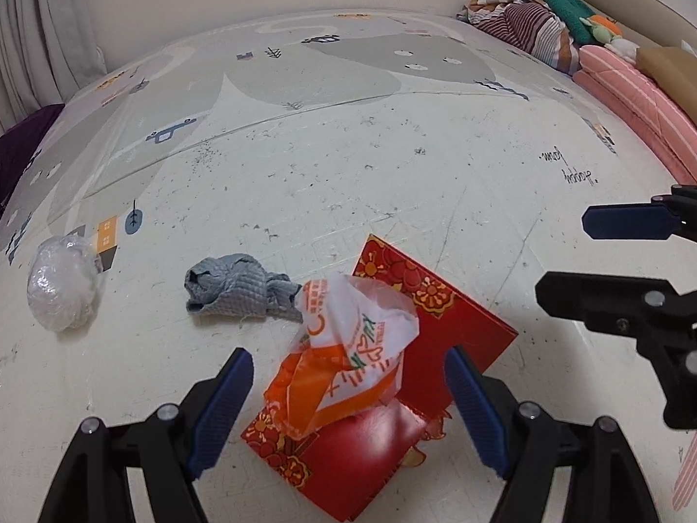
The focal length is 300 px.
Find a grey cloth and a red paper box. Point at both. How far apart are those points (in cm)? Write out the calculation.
Grey cloth: at (228, 286), depth ≈ 16.7 cm
Red paper box: at (342, 464), depth ≈ 14.6 cm
Offset in the image plane ≈ 12.2 cm
Depth offset = 16.7 - 14.6 = 2.1 cm
Straight-line distance = √(offset in the image plane² + depth offset²) = √(12.2² + 2.1²) = 12.4 cm
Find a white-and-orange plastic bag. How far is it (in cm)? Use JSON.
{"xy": [342, 367], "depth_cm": 10.2}
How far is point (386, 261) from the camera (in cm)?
14.1
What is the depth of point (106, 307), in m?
0.184
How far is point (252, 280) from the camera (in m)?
0.174
